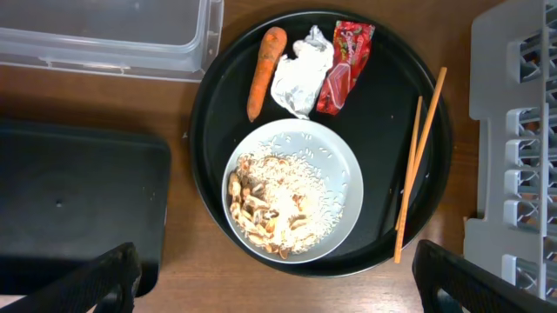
left-right and up-down from the gripper's centerline to the carrot stick at pixel (263, 69) - Left by 2 centimeters; up by 1 centimeter
the carrot stick at pixel (263, 69) forward offset from the fingertips along the gripper's pointing direction - 31 centimeters
tool tip to the shallow black bin at pixel (79, 200) along axis - 22 centimeters
